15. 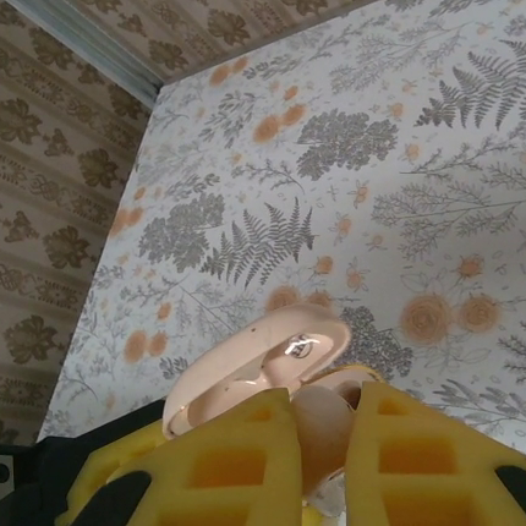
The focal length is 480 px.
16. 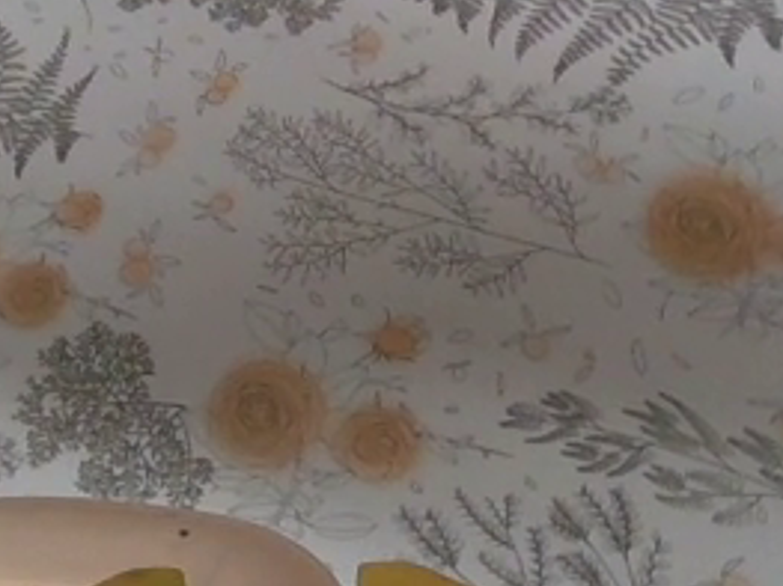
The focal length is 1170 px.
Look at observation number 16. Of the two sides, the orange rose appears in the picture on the left.
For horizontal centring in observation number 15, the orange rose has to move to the left.
